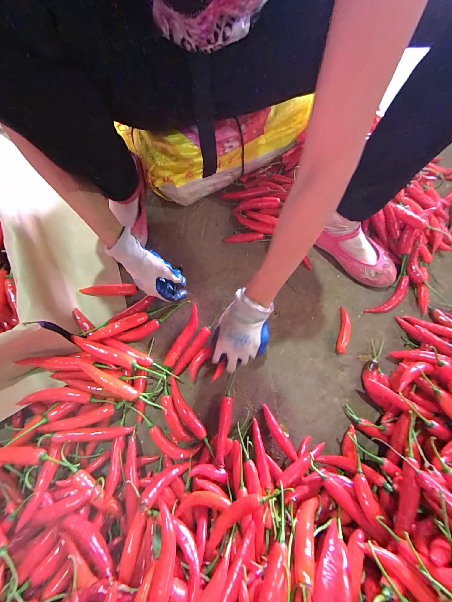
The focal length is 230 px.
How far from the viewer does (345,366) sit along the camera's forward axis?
463mm

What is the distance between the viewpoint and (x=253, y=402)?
0.45m

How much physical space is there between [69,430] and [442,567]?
1.747ft

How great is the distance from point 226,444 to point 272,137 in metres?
0.64

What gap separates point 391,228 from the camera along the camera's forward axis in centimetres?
50.5

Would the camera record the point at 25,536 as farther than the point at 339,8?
Yes

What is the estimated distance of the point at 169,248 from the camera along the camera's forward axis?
1.724 ft

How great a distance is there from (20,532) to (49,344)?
274 millimetres

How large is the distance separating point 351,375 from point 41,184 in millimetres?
770

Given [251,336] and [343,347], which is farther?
[343,347]

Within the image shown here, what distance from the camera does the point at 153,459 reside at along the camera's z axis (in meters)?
0.42

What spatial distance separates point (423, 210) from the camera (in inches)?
20.27

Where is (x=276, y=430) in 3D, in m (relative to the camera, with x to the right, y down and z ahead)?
(0.093, 0.238, 0.420)

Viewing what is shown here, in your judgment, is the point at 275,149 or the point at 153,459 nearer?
the point at 153,459

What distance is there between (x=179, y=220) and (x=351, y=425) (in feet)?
1.82

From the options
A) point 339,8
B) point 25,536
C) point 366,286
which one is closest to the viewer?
point 339,8

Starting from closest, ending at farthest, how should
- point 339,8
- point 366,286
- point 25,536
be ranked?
point 339,8 → point 25,536 → point 366,286

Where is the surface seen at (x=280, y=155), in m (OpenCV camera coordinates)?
(0.130, -0.344, 0.542)

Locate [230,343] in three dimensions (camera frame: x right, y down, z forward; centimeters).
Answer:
(0.7, 7.0, 38.2)

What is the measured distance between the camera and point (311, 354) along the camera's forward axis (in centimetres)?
46.9

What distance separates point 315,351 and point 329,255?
0.727 ft

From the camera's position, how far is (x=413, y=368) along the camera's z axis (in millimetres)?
394

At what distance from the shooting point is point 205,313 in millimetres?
492
